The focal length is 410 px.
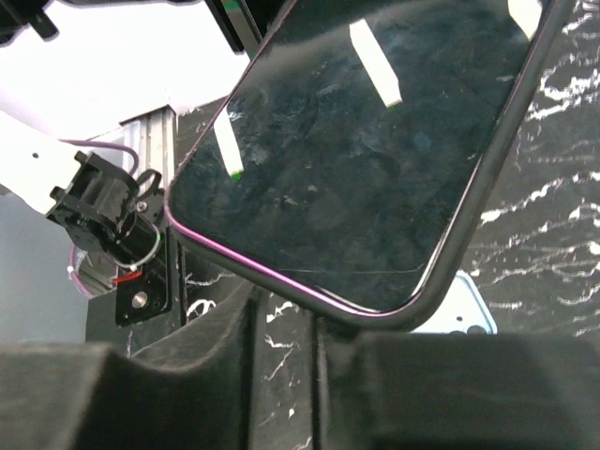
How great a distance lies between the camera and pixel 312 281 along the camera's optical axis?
8.7 centimetres

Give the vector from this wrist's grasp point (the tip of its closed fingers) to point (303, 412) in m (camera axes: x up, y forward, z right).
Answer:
(-0.150, 0.216, 0.009)

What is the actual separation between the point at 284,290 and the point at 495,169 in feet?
0.171

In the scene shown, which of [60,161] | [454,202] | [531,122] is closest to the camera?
[454,202]

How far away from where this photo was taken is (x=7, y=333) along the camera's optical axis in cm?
52.7

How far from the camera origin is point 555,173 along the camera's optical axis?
424mm

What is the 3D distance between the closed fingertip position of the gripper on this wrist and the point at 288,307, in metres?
0.287

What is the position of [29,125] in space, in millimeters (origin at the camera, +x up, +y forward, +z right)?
(167, 681, -452)

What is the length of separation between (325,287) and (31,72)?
71.1 cm

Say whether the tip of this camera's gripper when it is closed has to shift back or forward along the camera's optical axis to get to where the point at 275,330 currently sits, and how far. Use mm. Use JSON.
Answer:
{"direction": "forward", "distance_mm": 269}

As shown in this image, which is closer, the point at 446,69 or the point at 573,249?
the point at 446,69

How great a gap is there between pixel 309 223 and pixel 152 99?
68.4 centimetres

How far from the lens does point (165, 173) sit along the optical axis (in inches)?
24.16

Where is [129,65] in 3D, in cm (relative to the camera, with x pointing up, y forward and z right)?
(24.9, 63.6, -26.5)

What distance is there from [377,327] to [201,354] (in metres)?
0.038

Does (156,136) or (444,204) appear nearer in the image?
(444,204)

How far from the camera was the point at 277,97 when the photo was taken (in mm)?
110

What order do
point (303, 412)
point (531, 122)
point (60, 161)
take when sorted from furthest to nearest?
point (531, 122) → point (60, 161) → point (303, 412)

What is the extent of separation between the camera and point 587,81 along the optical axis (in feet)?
1.576

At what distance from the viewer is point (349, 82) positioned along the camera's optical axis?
4.13 inches

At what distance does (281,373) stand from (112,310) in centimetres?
23.6

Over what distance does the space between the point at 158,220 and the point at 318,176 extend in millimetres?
495

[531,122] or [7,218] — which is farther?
[7,218]

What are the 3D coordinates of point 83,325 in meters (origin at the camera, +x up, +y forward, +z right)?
(-0.123, 0.496, -0.264)

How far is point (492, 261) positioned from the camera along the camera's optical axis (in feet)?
1.284

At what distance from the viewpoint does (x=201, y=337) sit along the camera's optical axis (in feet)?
0.292

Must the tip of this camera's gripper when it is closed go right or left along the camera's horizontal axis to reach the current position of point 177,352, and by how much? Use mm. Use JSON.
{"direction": "left", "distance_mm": 18}
